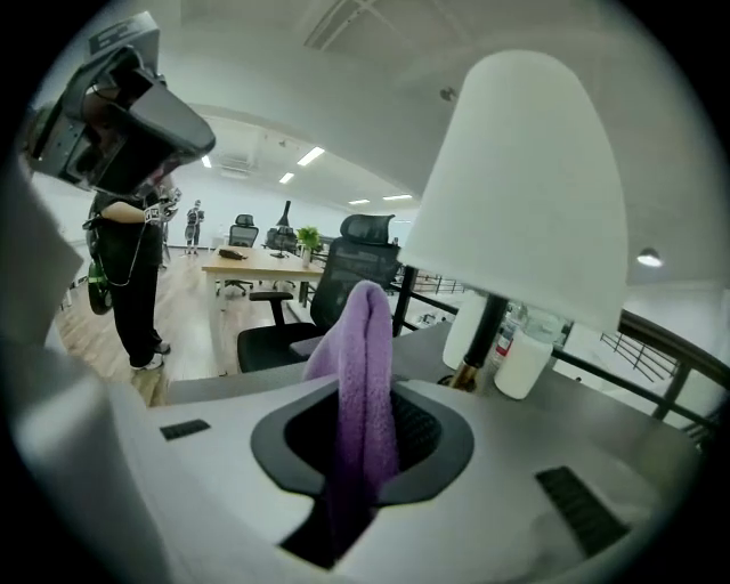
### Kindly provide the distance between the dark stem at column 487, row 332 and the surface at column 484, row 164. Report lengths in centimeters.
about 10.9 cm

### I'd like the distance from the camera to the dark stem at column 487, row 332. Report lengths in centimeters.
about 10.9 cm

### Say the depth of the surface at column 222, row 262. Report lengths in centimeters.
about 83.2 cm

